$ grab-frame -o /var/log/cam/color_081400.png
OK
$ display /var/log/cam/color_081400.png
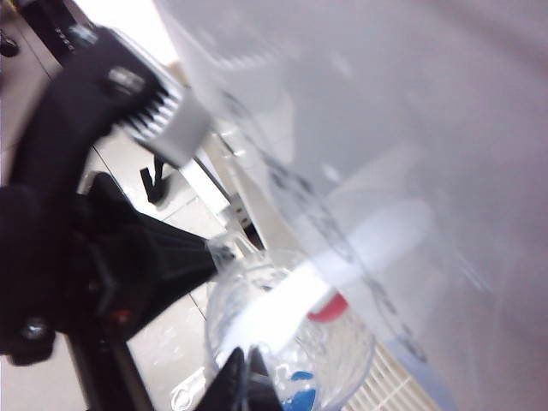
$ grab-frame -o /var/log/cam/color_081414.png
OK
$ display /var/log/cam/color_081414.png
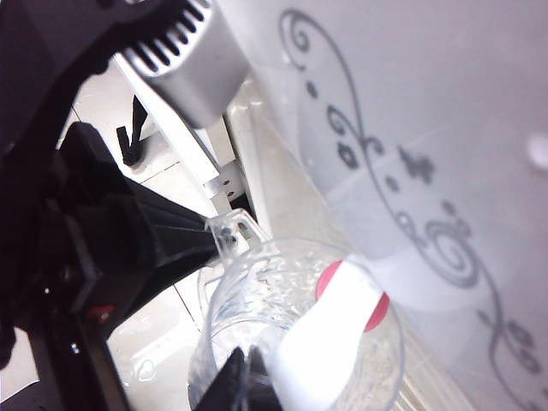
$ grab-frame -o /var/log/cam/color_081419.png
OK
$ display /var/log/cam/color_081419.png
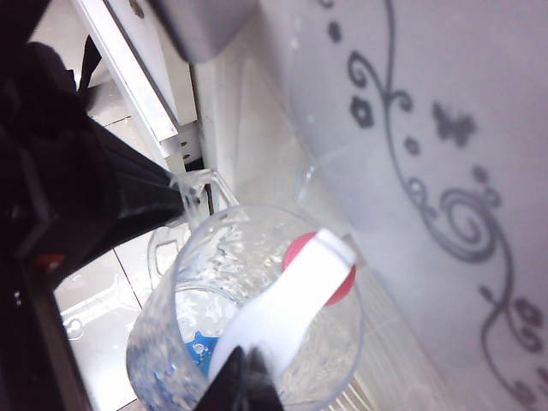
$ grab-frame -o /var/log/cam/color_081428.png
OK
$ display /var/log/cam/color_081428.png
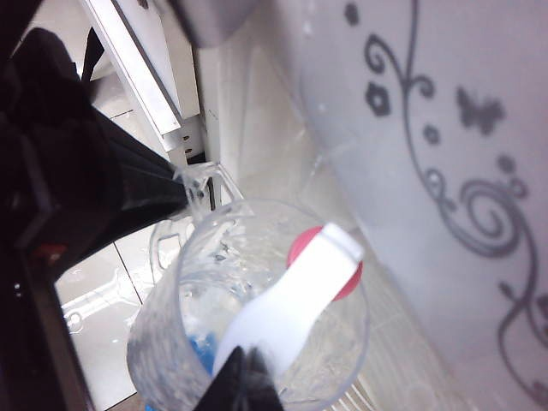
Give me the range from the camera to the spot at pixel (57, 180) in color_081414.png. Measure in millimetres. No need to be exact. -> 134
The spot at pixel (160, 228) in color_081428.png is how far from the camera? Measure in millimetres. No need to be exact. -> 238
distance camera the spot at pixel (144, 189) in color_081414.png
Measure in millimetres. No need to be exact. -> 166
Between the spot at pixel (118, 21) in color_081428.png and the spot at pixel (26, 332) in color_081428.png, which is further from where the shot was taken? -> spot at pixel (118, 21) in color_081428.png
